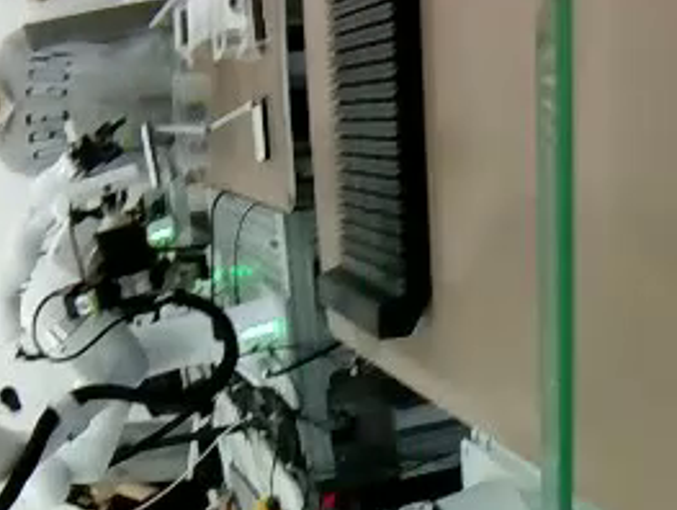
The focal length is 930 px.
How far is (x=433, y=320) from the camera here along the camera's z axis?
30.23 inches

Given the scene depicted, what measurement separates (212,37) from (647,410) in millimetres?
2114

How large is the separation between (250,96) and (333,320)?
1132 millimetres

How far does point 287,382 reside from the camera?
2.04 meters

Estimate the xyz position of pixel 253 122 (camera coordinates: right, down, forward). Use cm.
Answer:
(-19.7, -30.0, 209.5)

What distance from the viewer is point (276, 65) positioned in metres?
1.86

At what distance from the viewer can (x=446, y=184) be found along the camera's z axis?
0.71 metres

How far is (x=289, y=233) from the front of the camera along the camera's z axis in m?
1.96

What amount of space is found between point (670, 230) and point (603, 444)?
151 mm

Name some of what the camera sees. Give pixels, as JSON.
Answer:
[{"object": "PCB", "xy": [557, 354]}]

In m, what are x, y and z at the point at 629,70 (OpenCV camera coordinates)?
(0.148, -0.099, 0.464)

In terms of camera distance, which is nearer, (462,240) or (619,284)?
(619,284)

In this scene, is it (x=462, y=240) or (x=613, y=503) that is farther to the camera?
(x=462, y=240)

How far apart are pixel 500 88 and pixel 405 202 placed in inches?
6.42

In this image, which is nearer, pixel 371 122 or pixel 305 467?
pixel 371 122

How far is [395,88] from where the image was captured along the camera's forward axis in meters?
0.73

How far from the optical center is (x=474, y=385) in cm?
70.3

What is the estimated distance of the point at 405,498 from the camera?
2221 millimetres
